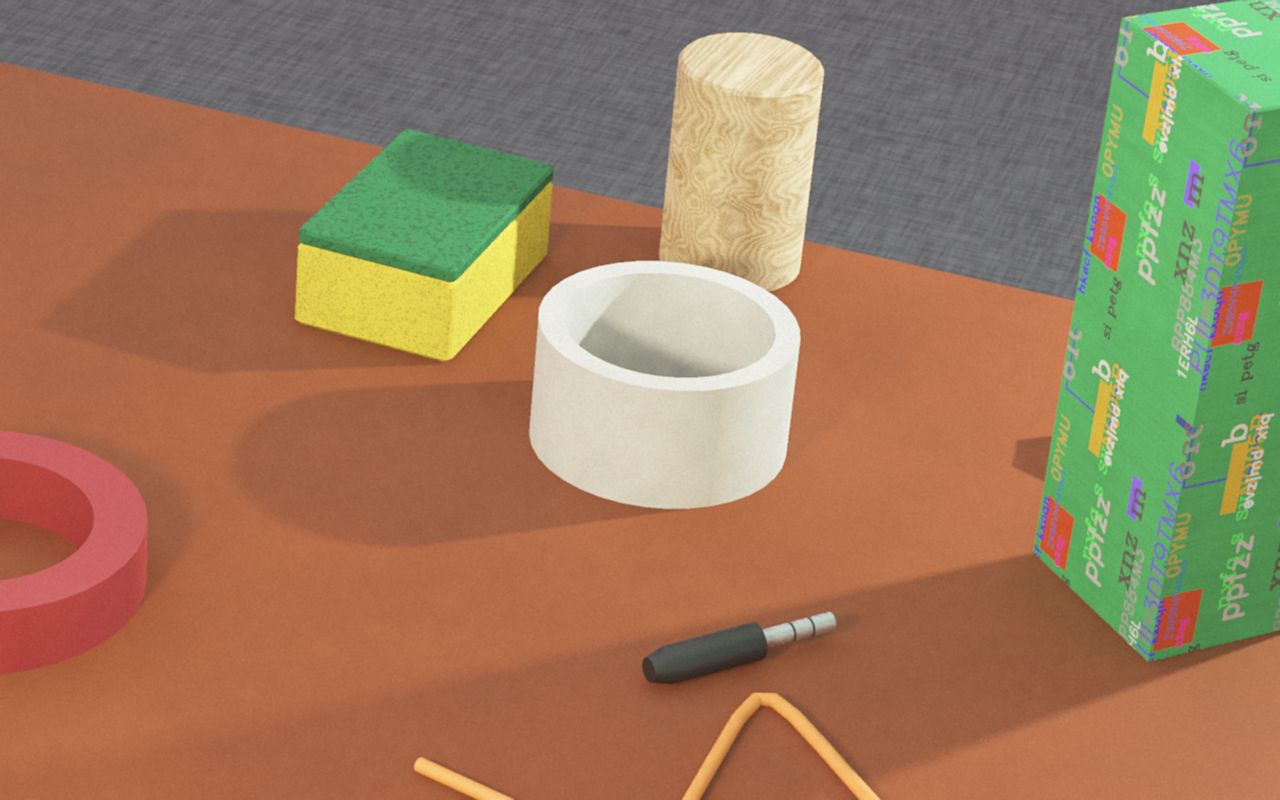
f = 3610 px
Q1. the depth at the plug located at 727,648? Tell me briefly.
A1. Around 1.17 metres.

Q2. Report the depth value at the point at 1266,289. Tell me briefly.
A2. Its depth is about 1.14 metres.

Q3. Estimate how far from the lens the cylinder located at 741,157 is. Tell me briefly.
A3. I'd say 1.37 metres.

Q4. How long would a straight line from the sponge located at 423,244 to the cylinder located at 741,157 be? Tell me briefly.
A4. Somewhere around 0.13 metres.

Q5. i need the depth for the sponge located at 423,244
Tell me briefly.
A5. Depth: 1.33 metres.

